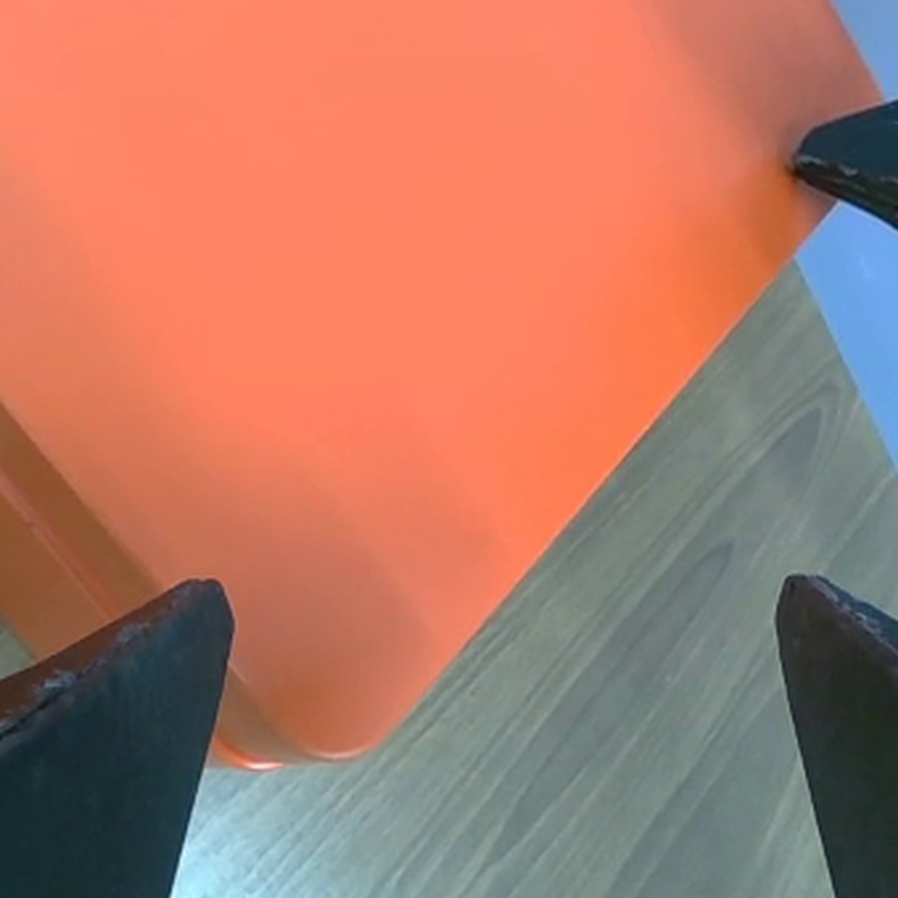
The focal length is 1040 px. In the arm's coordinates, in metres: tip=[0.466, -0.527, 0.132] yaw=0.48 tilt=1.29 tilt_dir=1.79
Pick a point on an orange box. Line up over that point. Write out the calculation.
Orange box: pixel (257, 215)
Where the gripper would land: (355, 635)
Offset right in the image ≈ -0.023 m
Offset up in the image ≈ 0.072 m
Image right, in the arm's axes = (cos(yaw), sin(yaw)) = (cos(0.48), sin(0.48)) = (0.887, 0.462)
Image up, in the arm's axes = (-sin(yaw), cos(yaw)) = (-0.462, 0.887)
Move = offset right * image right + offset up * image up = -0.023 * (0.887, 0.462) + 0.072 * (-0.462, 0.887) = (-0.054, 0.053) m
Target = tip + move = (0.466, -0.527) + (-0.054, 0.053) = (0.412, -0.474) m
Distance to move = sqrt((-0.054)^2 + 0.053^2) = 0.076 m
Lined up to begin with (within 0.02 m)? 0.076 >= 0.02, so no
